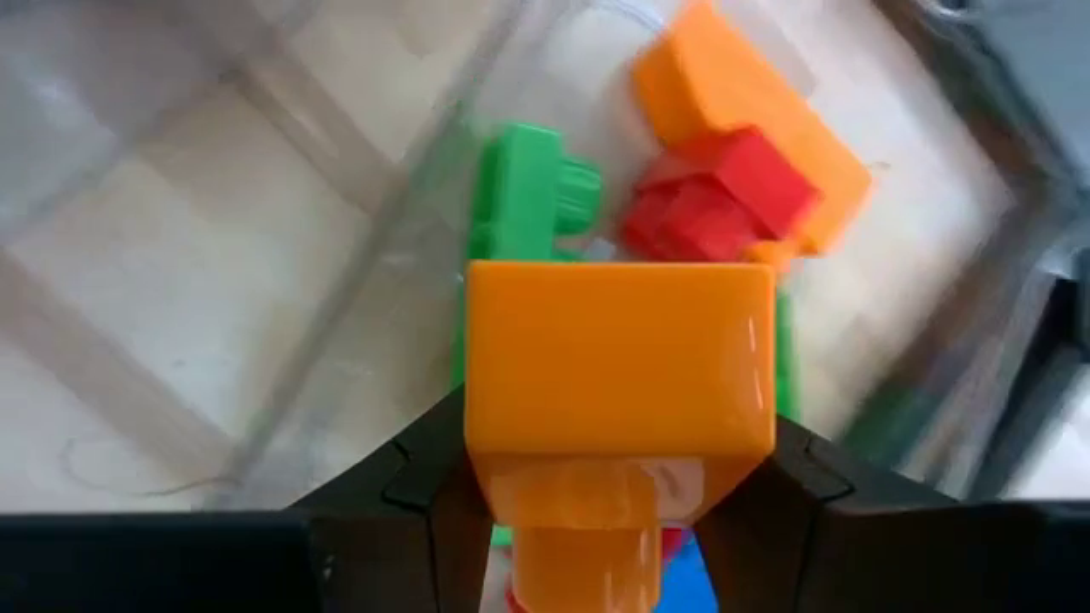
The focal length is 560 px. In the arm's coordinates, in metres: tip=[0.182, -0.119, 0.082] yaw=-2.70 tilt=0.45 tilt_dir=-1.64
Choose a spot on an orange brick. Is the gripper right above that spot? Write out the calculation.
Orange brick: at (615, 368)
Where the gripper would land: (510, 362)
Error right in the image ~ -0.012 m, after correcting for the viewing angle (in raw pixels, the point is right of the landing spot)
Error up in the image ~ 0.009 m
Image right, in the arm's axes = (cos(yaw), sin(yaw)) = (cos(-2.70), sin(-2.70)) = (-0.904, -0.427)
Image up, in the arm's axes = (-sin(yaw), cos(yaw)) = (0.427, -0.904)
Move = error right * image right + error up * image up = -0.012 * (-0.904, -0.427) + 0.009 * (0.427, -0.904) = (0.015, -0.003) m
New position = tip + move = (0.182, -0.119) + (0.015, -0.003) = (0.197, -0.122) m
Distance to move = sqrt(0.015**2 + (-0.003)**2) = 0.015 m
Lined up (within 0.02 m)? 0.015 < 0.02, so yes
